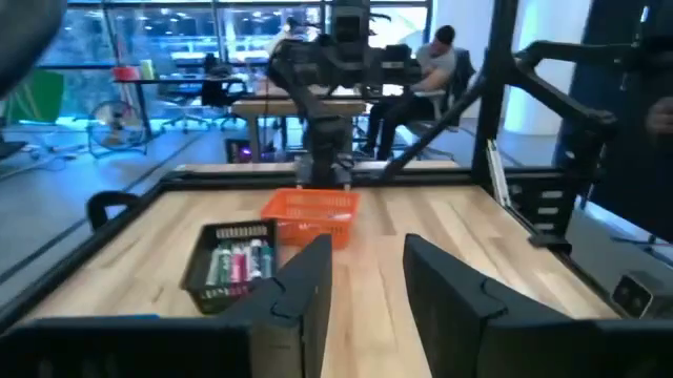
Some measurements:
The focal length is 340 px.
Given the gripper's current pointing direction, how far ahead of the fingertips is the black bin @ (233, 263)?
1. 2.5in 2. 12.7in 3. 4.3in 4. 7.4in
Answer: 2
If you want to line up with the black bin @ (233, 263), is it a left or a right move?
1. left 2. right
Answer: 1
